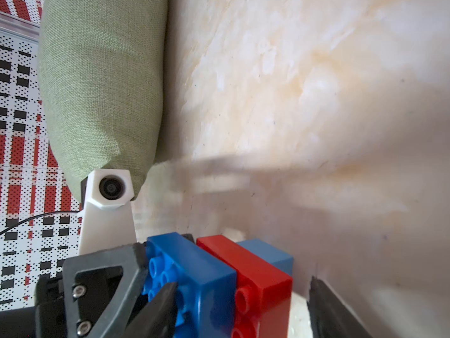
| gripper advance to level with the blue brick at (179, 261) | 13 mm. |
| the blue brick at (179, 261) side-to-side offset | 31 mm left. |
